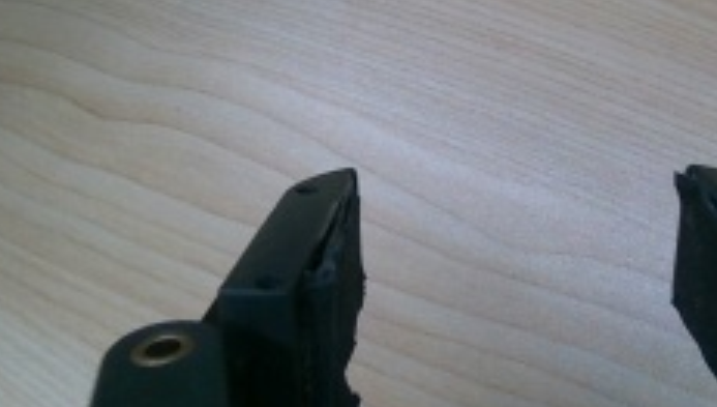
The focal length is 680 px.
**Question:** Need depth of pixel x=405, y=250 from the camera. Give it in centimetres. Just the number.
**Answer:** 17.5

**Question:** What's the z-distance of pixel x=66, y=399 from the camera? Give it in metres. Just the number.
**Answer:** 0.180

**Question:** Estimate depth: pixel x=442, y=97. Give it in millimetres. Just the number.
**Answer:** 192

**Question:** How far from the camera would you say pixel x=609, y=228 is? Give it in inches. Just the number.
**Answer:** 6.5

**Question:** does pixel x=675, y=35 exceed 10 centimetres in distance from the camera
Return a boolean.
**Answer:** true

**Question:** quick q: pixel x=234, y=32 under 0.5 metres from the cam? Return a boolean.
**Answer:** true

